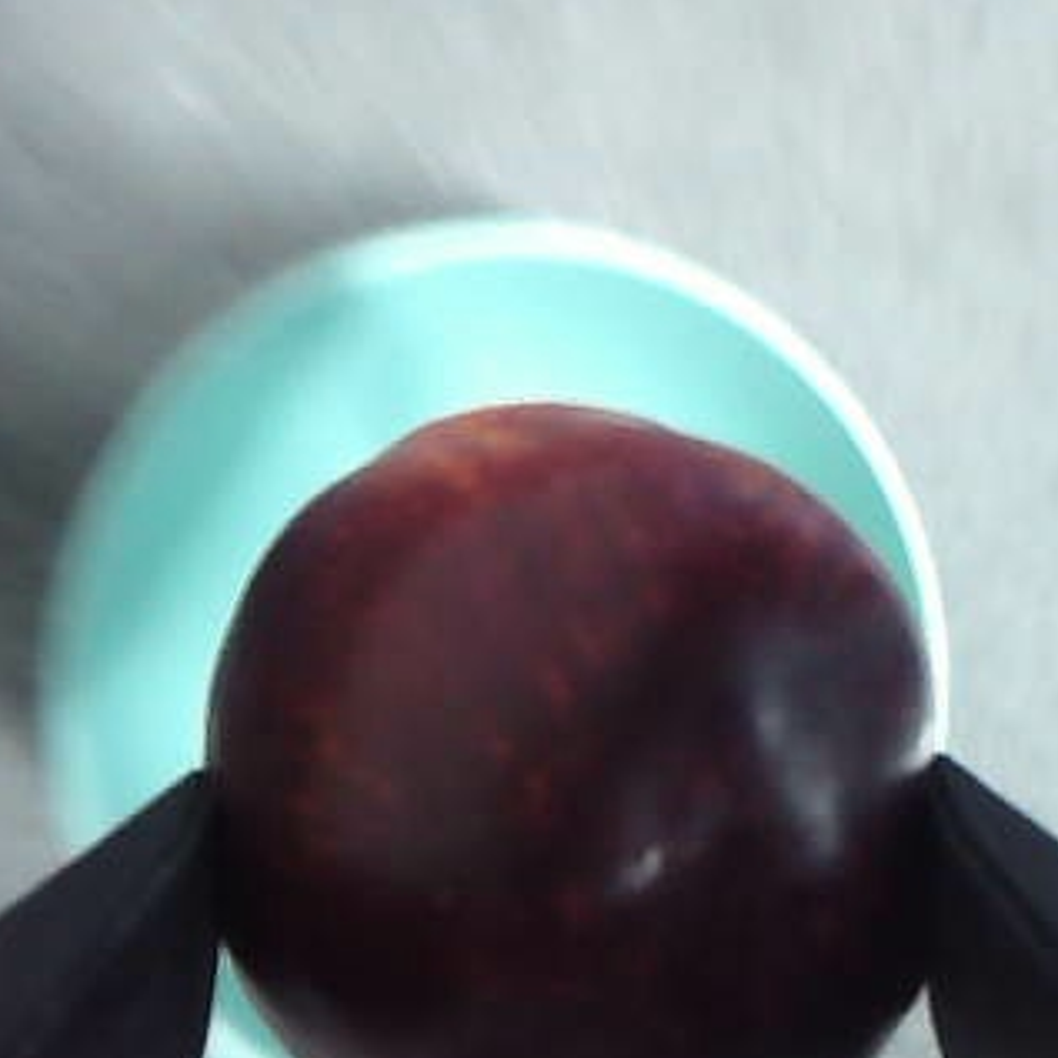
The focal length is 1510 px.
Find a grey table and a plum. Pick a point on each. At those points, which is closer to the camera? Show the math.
Grey table: at (886, 5), depth ≈ 30.0 cm
Plum: at (579, 785), depth ≈ 9.7 cm
Comparison: 9.7 < 30.0
Answer: plum
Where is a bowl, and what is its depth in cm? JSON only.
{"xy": [155, 542], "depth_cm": 20.8}
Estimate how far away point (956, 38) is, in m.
0.303
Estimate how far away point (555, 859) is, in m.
0.096
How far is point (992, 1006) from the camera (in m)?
0.099
